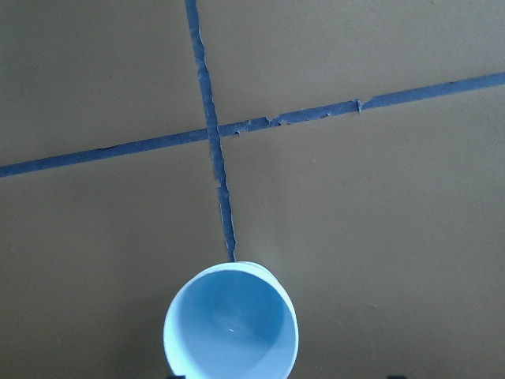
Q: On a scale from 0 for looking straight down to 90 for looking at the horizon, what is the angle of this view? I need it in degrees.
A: 6 deg
